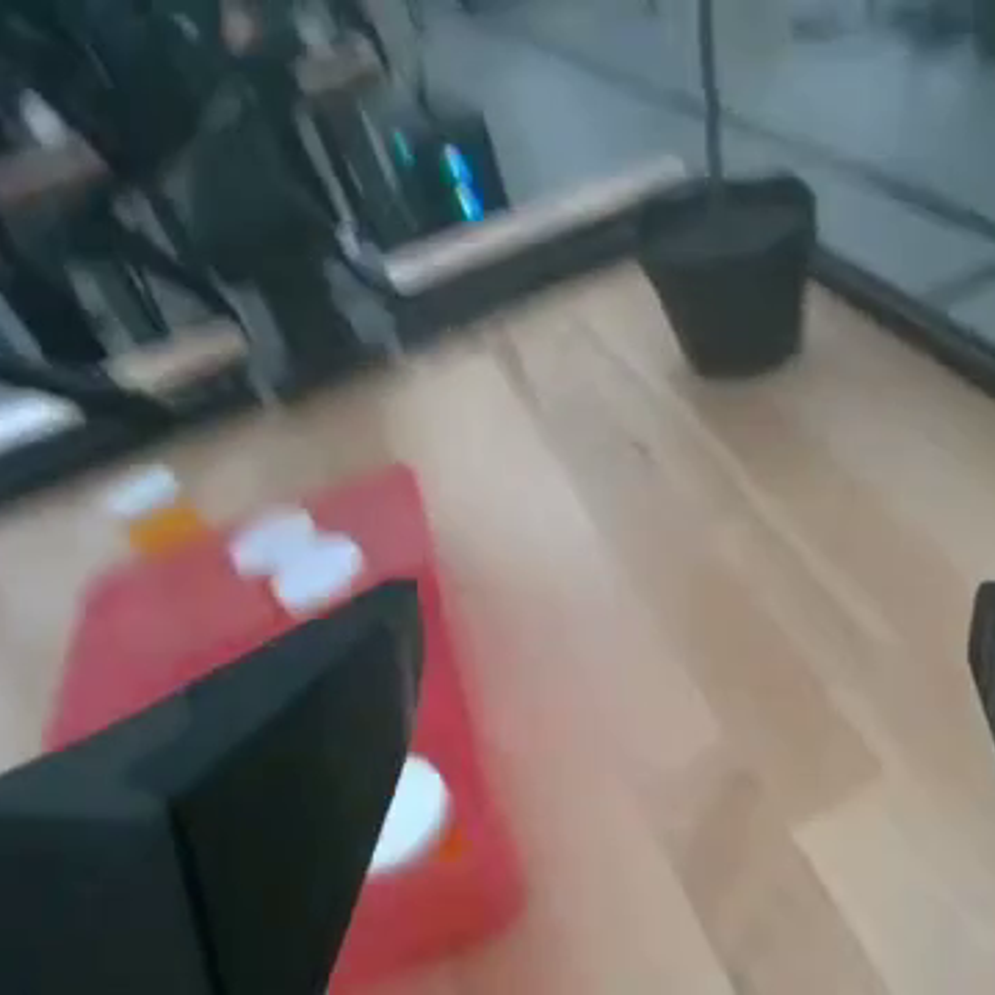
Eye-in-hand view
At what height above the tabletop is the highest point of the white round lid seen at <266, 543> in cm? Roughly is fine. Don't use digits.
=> Seven centimetres
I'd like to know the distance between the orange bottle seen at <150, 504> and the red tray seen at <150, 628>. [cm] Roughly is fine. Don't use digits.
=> Nine centimetres
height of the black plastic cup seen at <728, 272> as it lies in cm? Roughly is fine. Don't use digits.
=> Ten centimetres
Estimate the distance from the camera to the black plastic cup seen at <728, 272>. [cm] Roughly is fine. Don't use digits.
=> Fifty-three centimetres
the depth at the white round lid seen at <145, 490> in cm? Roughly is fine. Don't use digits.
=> Fifty-four centimetres
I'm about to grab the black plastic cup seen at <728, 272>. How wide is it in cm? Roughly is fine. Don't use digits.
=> Ten centimetres
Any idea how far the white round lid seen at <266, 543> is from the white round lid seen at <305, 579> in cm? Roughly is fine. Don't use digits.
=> Five centimetres
